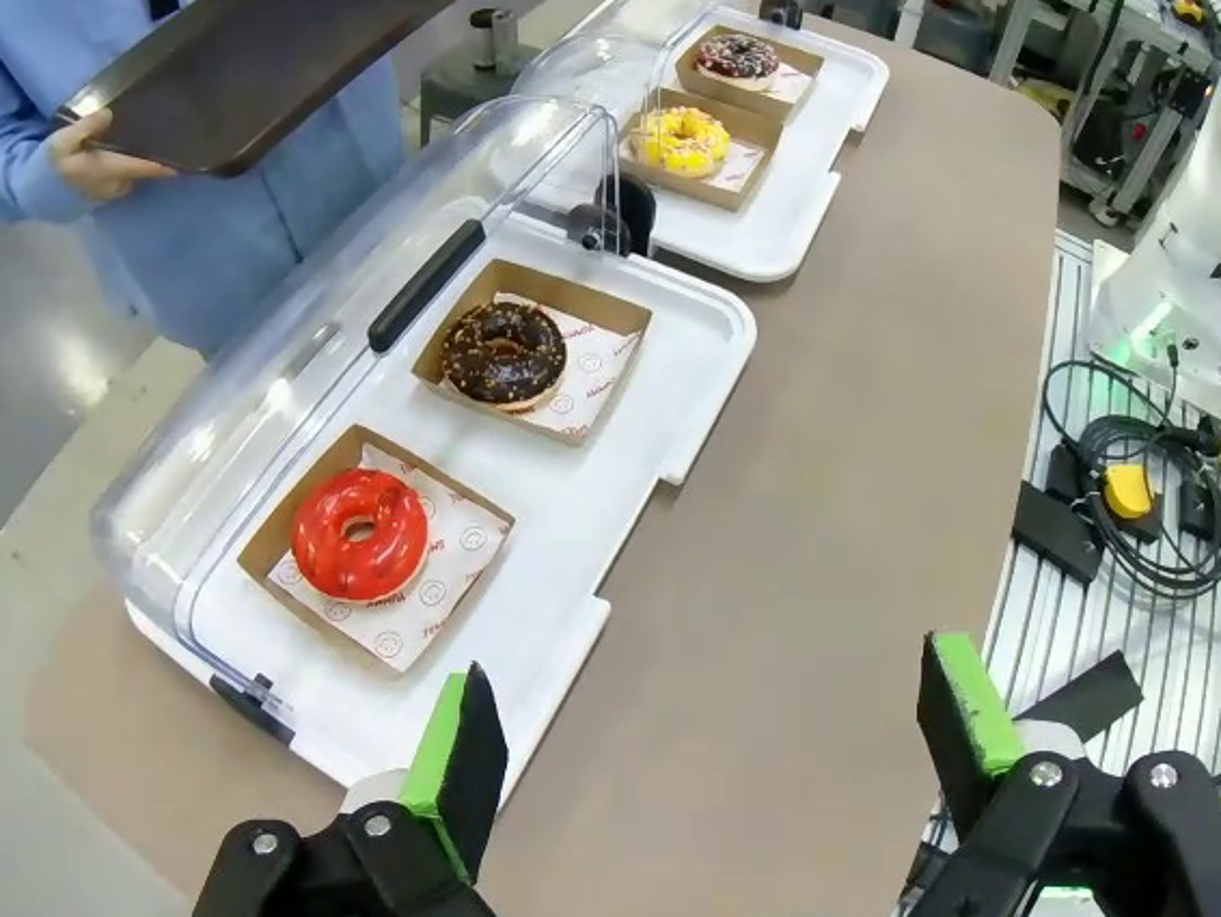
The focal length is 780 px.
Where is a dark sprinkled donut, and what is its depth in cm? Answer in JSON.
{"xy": [734, 55], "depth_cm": 80.9}
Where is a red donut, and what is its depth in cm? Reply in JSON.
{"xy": [361, 536], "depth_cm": 50.1}
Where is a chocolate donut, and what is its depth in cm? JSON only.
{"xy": [503, 352], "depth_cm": 57.4}
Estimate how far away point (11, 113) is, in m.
0.43
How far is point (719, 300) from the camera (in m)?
0.62
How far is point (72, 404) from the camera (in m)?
1.56
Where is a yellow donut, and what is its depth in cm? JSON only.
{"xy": [687, 141], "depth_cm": 72.1}
